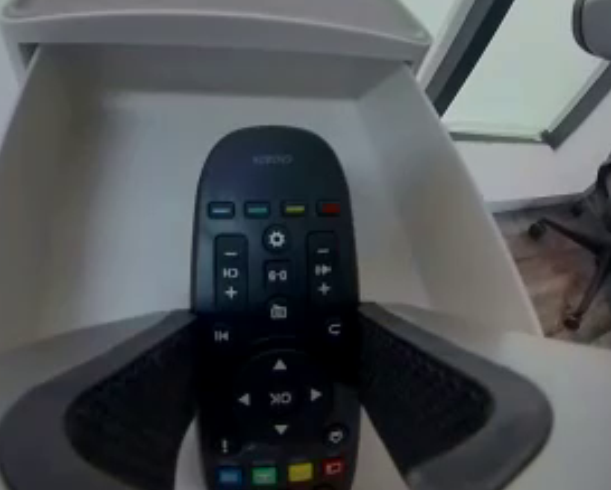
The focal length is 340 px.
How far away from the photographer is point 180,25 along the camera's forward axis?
0.100 m

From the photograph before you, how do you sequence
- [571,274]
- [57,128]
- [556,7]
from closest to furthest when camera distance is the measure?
[57,128] < [556,7] < [571,274]

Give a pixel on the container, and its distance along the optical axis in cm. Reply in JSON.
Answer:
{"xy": [57, 229], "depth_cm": 12.6}

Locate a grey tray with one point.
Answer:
[213, 3]

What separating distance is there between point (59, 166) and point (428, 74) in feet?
3.795

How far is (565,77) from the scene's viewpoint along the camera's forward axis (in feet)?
3.755

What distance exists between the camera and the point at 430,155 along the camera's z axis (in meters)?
0.148

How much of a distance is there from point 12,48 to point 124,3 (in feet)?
0.163

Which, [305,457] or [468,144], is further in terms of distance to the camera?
[468,144]

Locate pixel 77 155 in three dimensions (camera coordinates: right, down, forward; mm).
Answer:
(-108, -37, 134)

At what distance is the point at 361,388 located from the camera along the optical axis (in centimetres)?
10.4

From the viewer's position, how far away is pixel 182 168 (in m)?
0.148

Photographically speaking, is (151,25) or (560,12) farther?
(560,12)

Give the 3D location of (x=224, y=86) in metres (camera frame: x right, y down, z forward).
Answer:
(-0.041, -0.080, 0.156)

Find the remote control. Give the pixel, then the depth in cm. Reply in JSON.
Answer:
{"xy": [276, 247], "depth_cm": 10.0}

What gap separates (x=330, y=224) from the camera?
99mm

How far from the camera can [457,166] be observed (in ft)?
0.450

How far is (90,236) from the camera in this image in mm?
129

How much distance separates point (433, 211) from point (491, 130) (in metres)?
1.535

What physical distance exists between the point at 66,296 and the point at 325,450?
0.110 meters
